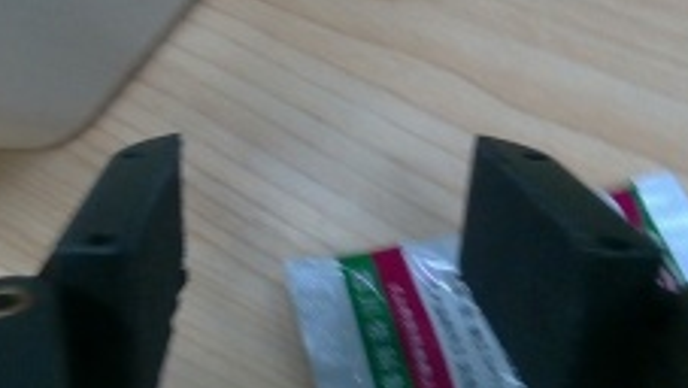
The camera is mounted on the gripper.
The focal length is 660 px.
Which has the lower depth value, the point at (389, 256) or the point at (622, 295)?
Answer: The point at (622, 295), by the look of it.
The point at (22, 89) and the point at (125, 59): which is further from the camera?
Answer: The point at (125, 59) is the more distant one.
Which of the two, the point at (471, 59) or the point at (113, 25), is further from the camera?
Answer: It would be the point at (471, 59).
